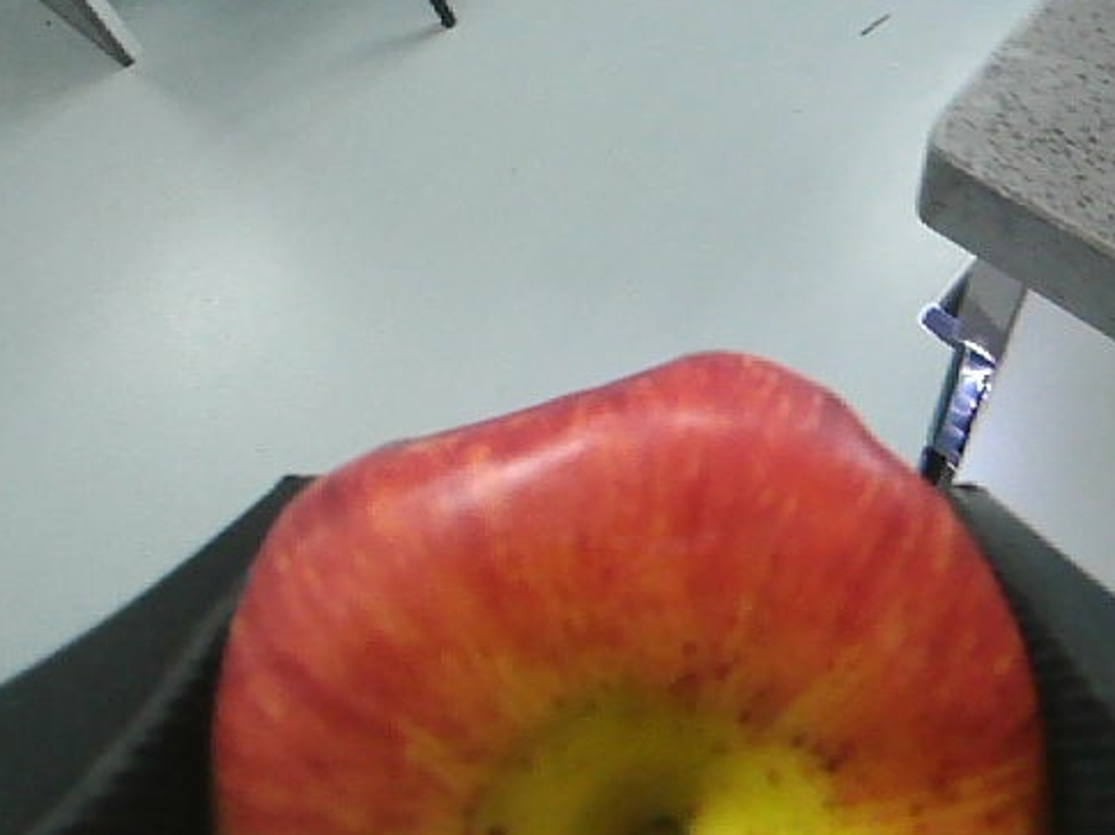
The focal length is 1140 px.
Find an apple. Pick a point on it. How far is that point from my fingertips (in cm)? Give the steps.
Where the fingertips would meet: pixel (642, 558), depth ≈ 12.0 cm
Apple: pixel (628, 649), depth ≈ 8.1 cm
Ahead = object depth - fingertip depth = 8.1 - 12.0 = -3.9 cm
Right of the fingertips ≈ -0.1 cm
Down from the fingertips ≈ -0.3 cm
Distance = √(ahead² + right² + down²) = √((-3.9)² + (-0.1)² + (-0.3)²) = 3.9 cm
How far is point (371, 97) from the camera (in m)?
1.418
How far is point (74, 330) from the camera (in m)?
1.301
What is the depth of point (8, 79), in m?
1.515
